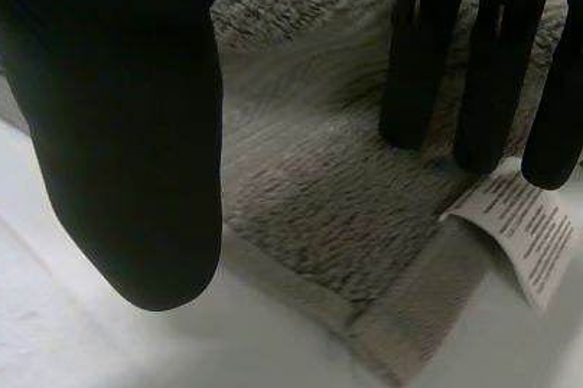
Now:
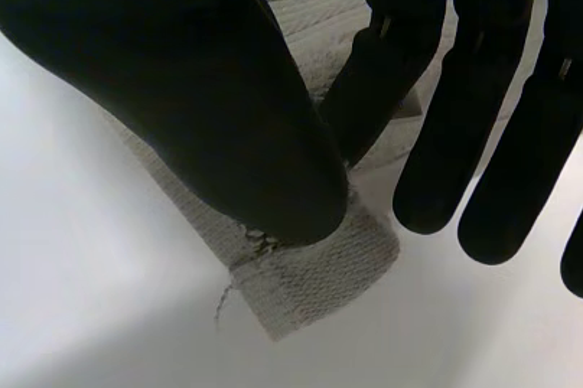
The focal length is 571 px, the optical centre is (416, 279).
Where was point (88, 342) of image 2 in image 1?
out of view
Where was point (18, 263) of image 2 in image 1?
out of view
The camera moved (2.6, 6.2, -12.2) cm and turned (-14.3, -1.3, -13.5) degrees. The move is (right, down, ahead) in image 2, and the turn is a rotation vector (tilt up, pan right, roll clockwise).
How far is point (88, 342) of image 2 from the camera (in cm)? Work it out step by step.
In image 1: out of view, so can't triangulate
Depth by eye ≈ 17.5 cm
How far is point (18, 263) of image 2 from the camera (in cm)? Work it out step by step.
In image 1: out of view, so can't triangulate
Depth by eye ≈ 17.3 cm
